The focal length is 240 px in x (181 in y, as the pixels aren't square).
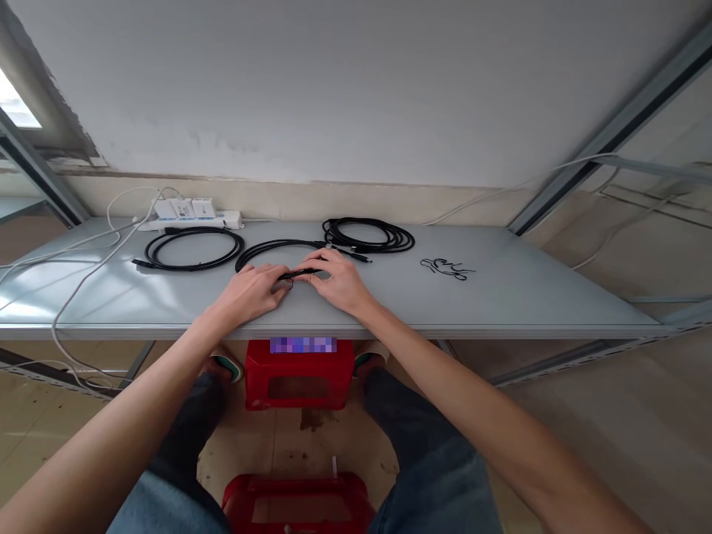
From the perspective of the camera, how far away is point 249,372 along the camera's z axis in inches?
22.47

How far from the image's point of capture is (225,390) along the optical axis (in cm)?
74.7

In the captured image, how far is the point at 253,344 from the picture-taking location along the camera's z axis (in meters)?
0.562

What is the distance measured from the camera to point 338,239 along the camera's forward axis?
0.507 meters

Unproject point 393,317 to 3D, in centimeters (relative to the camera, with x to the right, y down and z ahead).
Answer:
(4.6, 8.9, 33.5)

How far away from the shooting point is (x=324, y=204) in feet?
1.849

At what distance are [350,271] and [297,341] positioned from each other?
37.5 centimetres

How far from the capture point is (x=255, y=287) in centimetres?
29.3

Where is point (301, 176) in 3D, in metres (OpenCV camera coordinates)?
(-0.123, -0.267, 0.505)

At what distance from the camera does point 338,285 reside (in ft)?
1.074

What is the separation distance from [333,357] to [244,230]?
0.481 metres

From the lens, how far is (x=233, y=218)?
0.500m

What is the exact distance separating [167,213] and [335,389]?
2.550 ft

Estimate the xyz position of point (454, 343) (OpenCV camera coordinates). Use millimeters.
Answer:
(409, 441, 1142)

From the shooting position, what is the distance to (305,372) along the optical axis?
0.617 metres

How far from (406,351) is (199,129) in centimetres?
61.1

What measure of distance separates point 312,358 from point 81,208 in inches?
29.68
